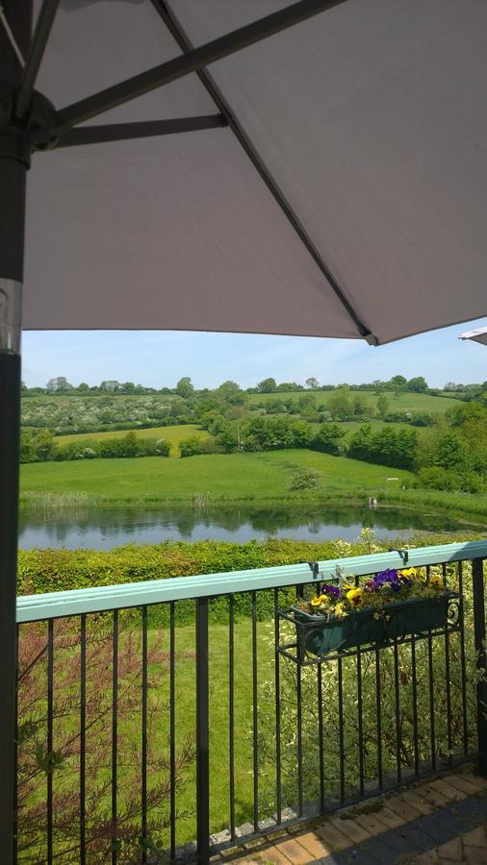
Depth to the green window box planter at (373, 626), please.
a: 13.27 m
b: 6.51 m
c: 3.19 m
=> c
